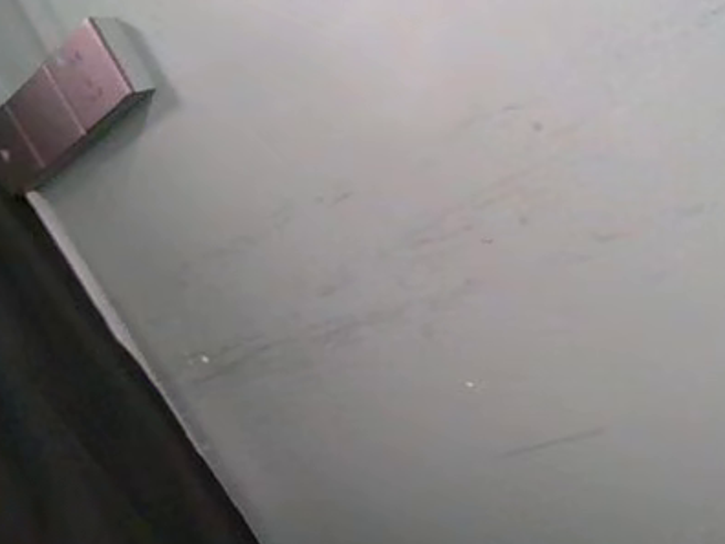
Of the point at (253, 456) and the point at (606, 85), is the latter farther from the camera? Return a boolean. False
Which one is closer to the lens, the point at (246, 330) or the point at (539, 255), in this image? point at (539, 255)
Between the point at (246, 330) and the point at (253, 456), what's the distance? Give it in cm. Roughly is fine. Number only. 19
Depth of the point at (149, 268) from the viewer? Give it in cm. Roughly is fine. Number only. 91
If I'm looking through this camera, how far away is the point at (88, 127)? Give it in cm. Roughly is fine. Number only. 82
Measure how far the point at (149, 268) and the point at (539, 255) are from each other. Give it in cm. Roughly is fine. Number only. 49
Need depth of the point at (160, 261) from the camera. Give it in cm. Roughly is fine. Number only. 89
